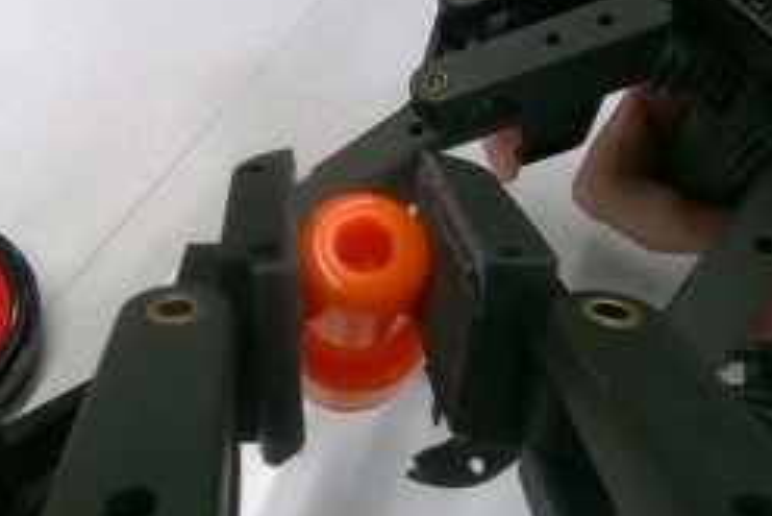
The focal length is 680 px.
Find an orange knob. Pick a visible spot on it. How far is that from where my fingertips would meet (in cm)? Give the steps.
Where the fingertips would meet: at (339, 246), depth: about 10.8 cm
Orange knob: at (360, 236), depth: about 10.6 cm
Ahead = object depth - fingertip depth = 10.6 - 10.8 = -0.2 cm
Right of the fingertips: about 0.3 cm
Down from the fingertips: about -0.2 cm
Total distance = sqrt(ahead^2 + right^2 + down^2) = sqrt((-0.2)^2 + 0.3^2 + (-0.2)^2) = 0.4 cm
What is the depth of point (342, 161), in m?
0.125
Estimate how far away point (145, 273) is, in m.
0.203
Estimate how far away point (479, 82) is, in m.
0.129
